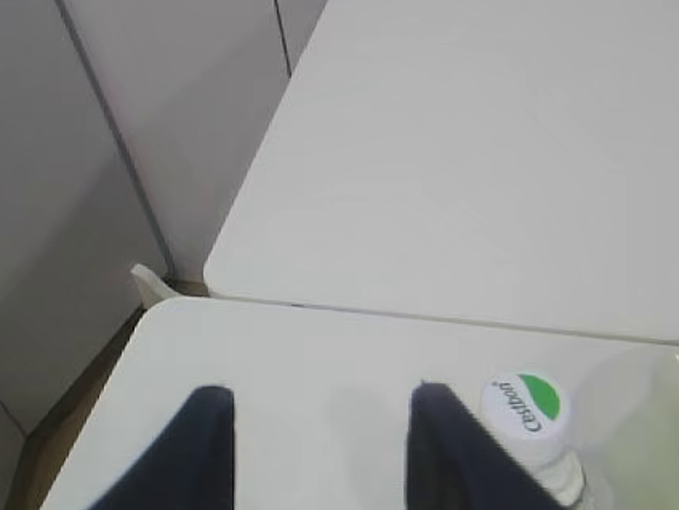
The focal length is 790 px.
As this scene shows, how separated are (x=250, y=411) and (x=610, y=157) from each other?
0.353 metres

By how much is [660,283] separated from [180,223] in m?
1.066

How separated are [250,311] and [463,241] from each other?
168 mm

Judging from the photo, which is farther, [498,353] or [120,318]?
[120,318]

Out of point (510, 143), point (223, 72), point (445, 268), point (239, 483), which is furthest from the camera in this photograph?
point (223, 72)

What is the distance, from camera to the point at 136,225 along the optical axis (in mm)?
1432

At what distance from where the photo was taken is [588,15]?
797 mm

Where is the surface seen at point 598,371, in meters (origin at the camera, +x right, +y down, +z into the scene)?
(0.160, 0.072, 0.501)

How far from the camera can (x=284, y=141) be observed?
712mm

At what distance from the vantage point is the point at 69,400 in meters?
1.377

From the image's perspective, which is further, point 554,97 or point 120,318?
point 120,318

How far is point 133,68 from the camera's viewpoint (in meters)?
1.225

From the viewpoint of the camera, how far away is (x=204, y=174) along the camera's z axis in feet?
4.474

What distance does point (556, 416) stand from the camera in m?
0.279

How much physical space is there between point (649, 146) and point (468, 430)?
0.599 meters

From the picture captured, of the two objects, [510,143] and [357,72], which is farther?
[357,72]

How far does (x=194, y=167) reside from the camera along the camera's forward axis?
1.356 metres

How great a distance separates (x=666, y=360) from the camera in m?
0.445

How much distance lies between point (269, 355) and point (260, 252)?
0.339 ft

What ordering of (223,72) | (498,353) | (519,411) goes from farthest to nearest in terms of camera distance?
(223,72) → (498,353) → (519,411)

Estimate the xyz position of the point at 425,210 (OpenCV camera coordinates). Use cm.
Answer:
(6.8, -3.5, 62.4)

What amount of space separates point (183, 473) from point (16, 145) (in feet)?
3.807

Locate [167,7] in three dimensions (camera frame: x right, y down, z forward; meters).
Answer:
(-0.250, -0.359, 1.127)
